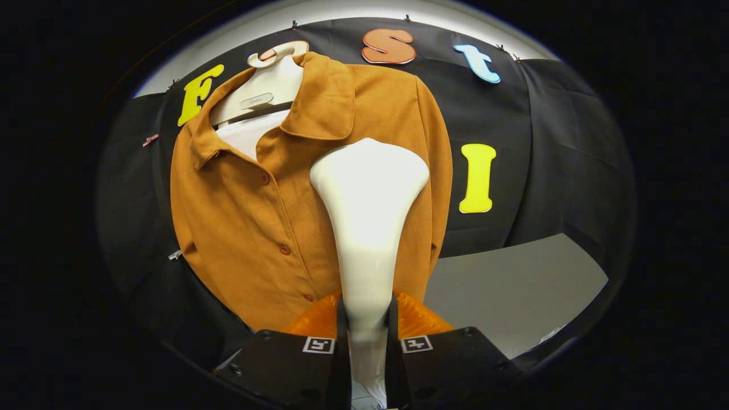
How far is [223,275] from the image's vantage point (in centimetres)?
21.4

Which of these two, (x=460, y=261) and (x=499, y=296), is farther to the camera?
(x=460, y=261)

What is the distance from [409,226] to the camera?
0.633 feet

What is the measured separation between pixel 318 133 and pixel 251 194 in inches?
4.16

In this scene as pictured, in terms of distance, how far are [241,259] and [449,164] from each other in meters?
0.306

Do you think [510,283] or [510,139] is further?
[510,139]

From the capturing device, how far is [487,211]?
27.94 inches

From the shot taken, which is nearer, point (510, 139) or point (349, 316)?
point (349, 316)

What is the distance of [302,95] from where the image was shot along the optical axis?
0.127m

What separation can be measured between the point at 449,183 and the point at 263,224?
219mm

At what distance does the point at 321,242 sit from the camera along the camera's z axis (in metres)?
0.202

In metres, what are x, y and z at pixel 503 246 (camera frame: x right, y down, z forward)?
(0.765, 0.217, 0.843)

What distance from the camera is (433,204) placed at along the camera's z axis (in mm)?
195

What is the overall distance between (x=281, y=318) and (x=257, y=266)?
0.433ft

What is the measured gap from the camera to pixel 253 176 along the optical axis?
0.166 m

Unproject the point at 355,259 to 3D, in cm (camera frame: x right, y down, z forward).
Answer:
(-0.9, 3.5, 11.6)

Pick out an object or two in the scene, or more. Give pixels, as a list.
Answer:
- pinkish clip [150, 139]
- pale cream plastic hanger [266, 85]
- black cloth wall [564, 159]

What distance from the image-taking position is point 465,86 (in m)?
0.472
